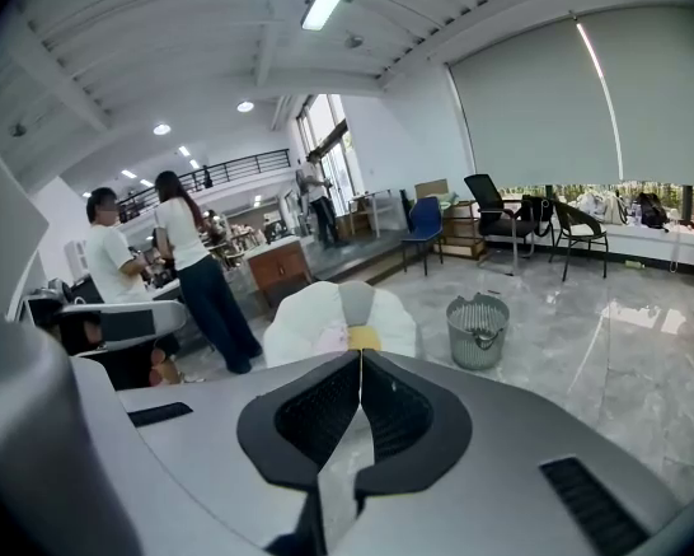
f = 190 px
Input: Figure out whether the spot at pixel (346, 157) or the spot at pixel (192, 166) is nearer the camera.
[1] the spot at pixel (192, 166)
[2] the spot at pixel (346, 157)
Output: [2]
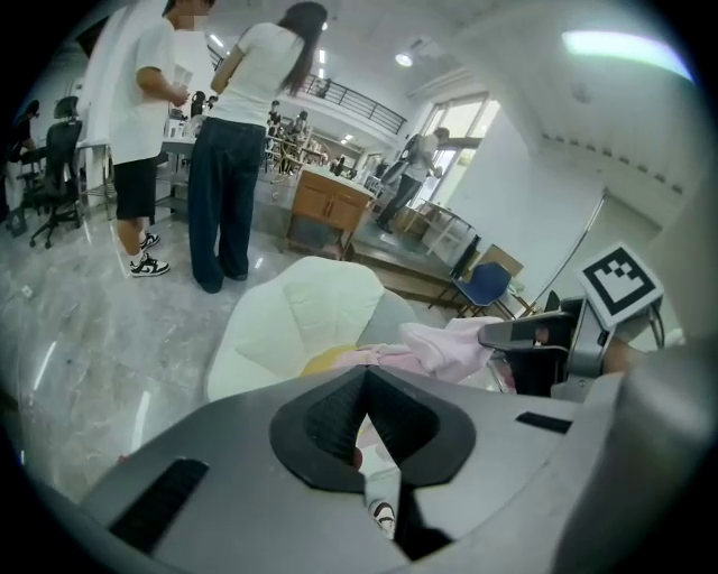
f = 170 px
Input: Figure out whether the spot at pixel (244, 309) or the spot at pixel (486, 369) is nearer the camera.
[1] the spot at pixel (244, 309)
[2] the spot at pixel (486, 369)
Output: [1]
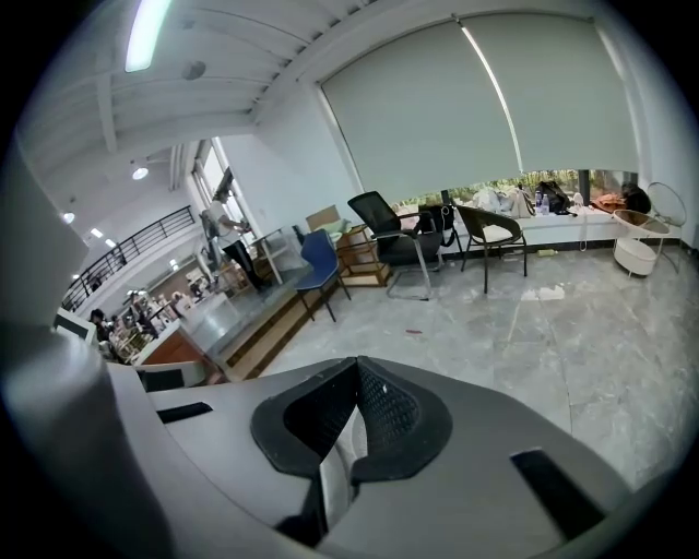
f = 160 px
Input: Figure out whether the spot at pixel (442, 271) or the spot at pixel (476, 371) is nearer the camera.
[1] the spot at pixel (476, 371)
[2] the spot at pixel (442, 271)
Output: [1]
